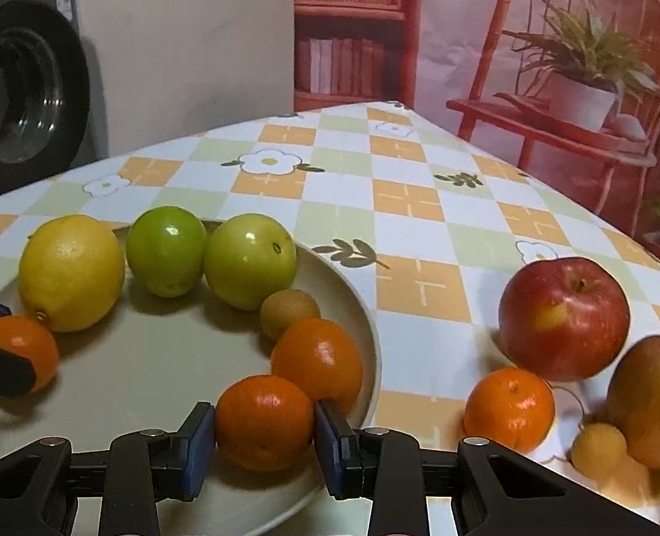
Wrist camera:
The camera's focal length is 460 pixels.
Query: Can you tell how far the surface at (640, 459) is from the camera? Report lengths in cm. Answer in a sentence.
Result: The surface at (640, 459) sits 17 cm from the camera.
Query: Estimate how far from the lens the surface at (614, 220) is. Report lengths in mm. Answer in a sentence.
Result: Measured from the camera, the surface at (614, 220) is 830 mm away.
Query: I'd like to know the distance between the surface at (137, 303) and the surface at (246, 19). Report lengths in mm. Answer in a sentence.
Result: The actual distance between the surface at (137, 303) and the surface at (246, 19) is close to 965 mm.
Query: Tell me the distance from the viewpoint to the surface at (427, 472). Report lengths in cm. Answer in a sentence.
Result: The surface at (427, 472) lies at roughly 9 cm from the camera.
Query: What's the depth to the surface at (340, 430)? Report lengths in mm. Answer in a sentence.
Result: In camera coordinates, the surface at (340, 430) has a depth of 109 mm.
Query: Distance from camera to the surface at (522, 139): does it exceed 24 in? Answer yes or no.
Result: yes
